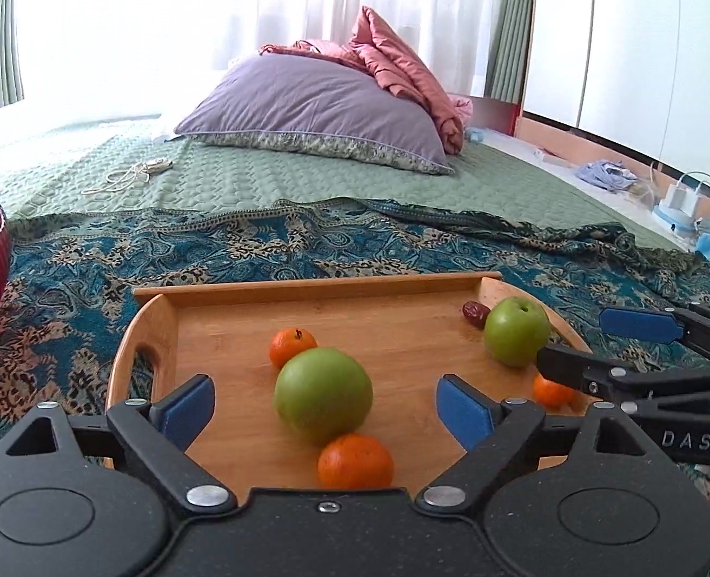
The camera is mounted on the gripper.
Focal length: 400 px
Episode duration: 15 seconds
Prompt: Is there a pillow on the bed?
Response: Yes, there is a pillow on the bed.

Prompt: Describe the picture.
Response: Black gripper jaws with blue pads reach toward a tray of green and orange fruit on a bed, with a pillow and a pink blanket behind it.

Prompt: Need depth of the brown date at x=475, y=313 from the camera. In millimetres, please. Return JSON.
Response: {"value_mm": 365}

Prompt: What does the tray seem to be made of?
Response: Light brown wood

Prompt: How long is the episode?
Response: The episode is 15 seconds long.

